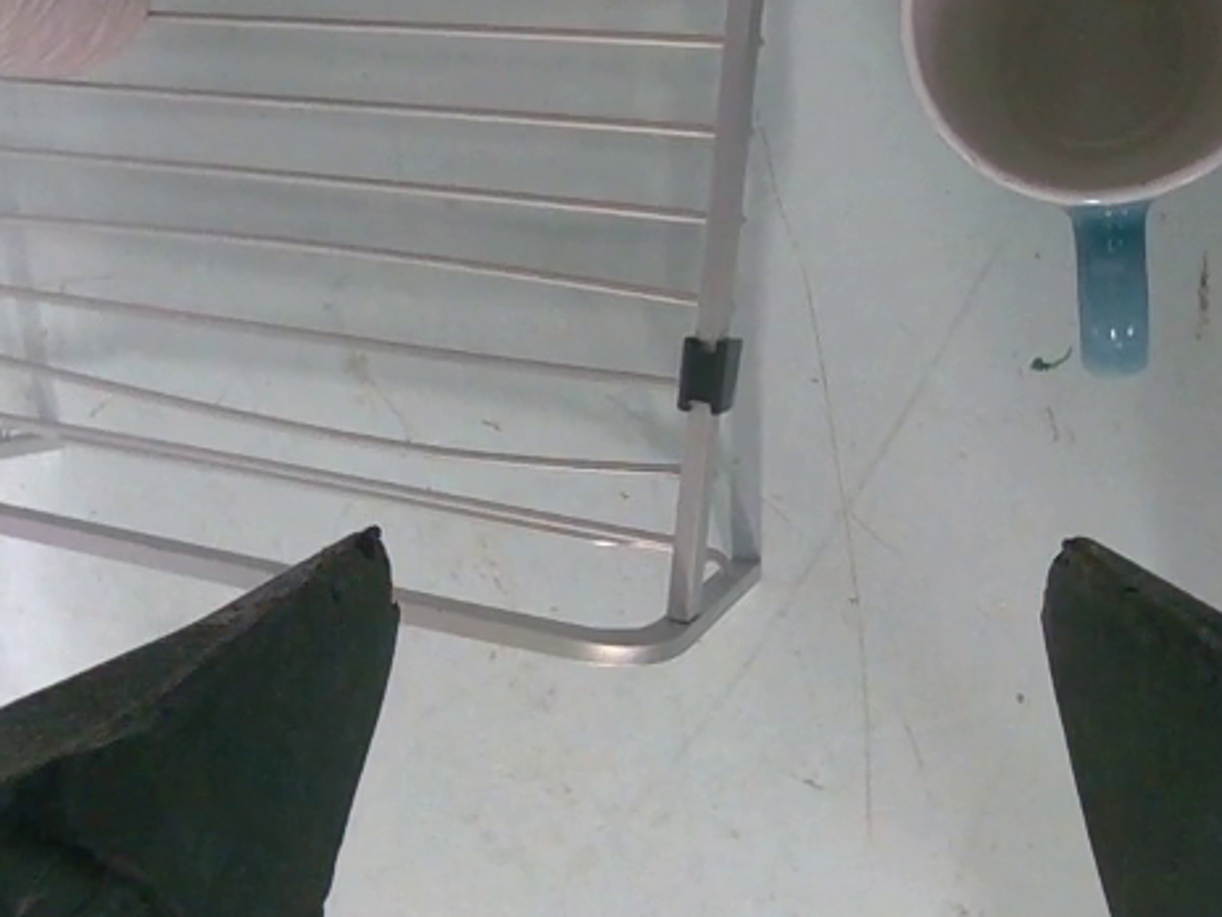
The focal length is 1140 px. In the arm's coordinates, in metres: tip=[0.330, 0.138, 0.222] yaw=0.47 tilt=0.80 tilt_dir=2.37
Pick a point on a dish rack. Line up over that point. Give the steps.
Dish rack: at (304, 270)
Going straight down, the gripper lands at: (940, 390)
Offset right in the image ≈ -0.229 m
Offset up in the image ≈ 0.035 m
Image right, in the arm's axes = (cos(yaw), sin(yaw)) = (cos(0.47), sin(0.47)) = (0.892, 0.453)
Image up, in the arm's axes = (-sin(yaw), cos(yaw)) = (-0.453, 0.892)
Move = offset right × image right + offset up × image up = -0.229 × (0.892, 0.453) + 0.035 × (-0.453, 0.892) = (-0.220, -0.073) m
Target = tip + move = (0.330, 0.138) + (-0.220, -0.073) = (0.110, 0.065) m
Length of the move = √((-0.220)² + (-0.073)²) = 0.232 m
Lined up before moving (within 0.02 m)? 0.232 ≥ 0.02, so no
